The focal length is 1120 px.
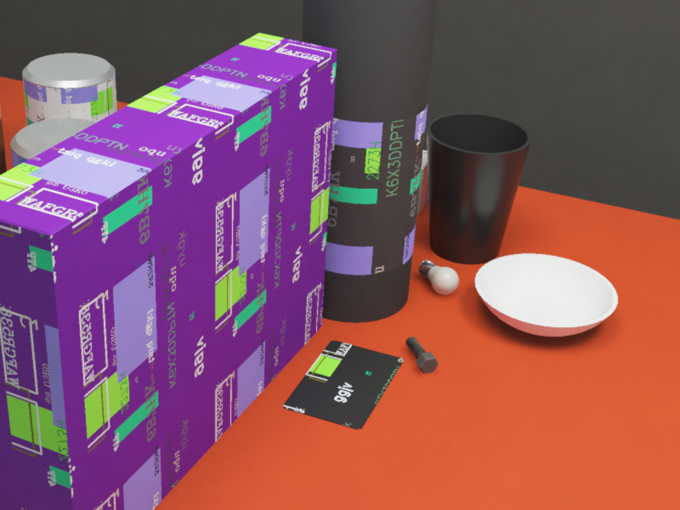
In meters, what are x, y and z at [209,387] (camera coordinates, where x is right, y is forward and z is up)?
(-0.076, 0.651, -0.077)

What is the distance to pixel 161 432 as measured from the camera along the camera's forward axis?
61.0 centimetres

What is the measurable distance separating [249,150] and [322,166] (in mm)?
109

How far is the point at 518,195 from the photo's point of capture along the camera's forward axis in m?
1.00

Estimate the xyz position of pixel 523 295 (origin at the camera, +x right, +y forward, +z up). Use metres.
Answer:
(0.138, 0.844, -0.030)

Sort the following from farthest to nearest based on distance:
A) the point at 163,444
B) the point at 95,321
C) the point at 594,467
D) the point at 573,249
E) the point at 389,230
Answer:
1. the point at 573,249
2. the point at 389,230
3. the point at 594,467
4. the point at 163,444
5. the point at 95,321

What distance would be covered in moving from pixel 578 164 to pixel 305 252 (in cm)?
62.5

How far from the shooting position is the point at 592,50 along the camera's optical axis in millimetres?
1213

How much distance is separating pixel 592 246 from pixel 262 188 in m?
0.38

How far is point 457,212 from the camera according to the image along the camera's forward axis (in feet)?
2.83

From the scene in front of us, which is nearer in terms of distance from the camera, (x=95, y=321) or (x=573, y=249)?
(x=95, y=321)

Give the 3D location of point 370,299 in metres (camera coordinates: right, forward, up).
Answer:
(0.021, 0.798, -0.032)

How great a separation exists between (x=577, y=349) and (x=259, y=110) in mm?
310

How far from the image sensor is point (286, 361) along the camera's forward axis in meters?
0.75

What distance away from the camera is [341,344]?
778mm

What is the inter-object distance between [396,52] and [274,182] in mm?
123

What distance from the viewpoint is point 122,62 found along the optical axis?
1.45m

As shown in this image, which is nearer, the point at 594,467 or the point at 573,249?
the point at 594,467

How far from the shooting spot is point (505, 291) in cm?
84.2

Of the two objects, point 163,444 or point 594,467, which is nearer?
point 163,444

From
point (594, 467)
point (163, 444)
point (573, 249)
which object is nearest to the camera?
point (163, 444)

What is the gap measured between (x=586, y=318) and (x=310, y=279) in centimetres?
21.1

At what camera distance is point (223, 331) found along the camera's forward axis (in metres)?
0.65
